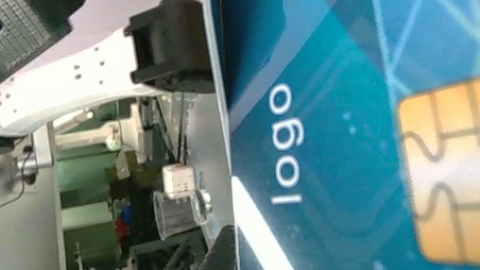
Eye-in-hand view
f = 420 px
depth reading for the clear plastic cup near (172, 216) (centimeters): 78.3
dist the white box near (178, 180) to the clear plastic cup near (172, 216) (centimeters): 9.0
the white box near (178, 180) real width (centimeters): 6.4
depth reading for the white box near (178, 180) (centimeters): 85.6
